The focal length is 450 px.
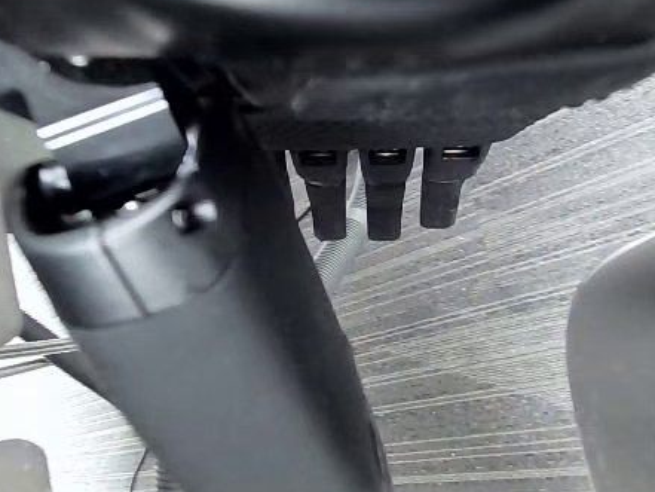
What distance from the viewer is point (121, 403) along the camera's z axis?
0.060 m

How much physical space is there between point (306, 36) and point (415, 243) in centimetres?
62.7

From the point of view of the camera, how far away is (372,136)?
0.289 ft

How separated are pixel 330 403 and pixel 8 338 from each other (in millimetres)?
160

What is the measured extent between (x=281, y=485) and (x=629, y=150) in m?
0.587

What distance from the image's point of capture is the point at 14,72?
53mm

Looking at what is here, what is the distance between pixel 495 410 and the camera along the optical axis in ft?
1.947

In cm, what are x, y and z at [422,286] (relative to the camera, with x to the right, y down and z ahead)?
(14.0, 6.0, 65.4)

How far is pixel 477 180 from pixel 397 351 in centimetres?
27.9

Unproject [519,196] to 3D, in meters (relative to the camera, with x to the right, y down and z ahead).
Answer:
(0.250, -0.064, 0.578)

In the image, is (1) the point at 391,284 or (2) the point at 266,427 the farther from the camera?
(1) the point at 391,284

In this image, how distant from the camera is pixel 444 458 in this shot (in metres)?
0.633

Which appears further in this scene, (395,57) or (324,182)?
(324,182)

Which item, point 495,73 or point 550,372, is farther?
point 550,372

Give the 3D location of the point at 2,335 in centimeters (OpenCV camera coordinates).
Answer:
(-12.0, 3.3, 17.0)

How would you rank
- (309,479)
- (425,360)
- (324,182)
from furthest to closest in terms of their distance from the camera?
(425,360)
(324,182)
(309,479)

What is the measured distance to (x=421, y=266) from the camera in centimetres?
65.4

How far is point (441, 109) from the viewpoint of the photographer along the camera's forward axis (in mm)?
64

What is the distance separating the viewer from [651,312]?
88mm

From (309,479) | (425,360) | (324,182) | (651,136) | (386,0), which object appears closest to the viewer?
(386,0)

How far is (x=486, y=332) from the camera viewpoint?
60.1 cm

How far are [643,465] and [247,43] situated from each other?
0.353 feet

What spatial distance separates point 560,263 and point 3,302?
0.560 m
